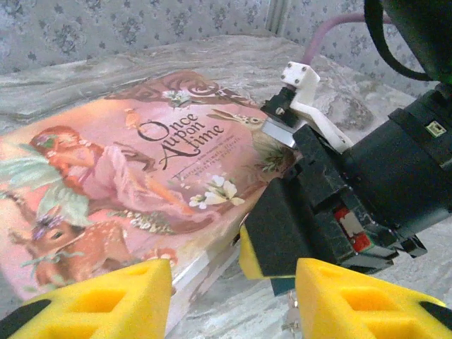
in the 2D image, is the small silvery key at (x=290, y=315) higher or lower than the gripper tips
lower

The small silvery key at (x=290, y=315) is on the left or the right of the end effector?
right

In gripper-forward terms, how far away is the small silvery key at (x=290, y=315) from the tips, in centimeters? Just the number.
8.1

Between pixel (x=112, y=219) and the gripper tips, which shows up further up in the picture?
pixel (x=112, y=219)

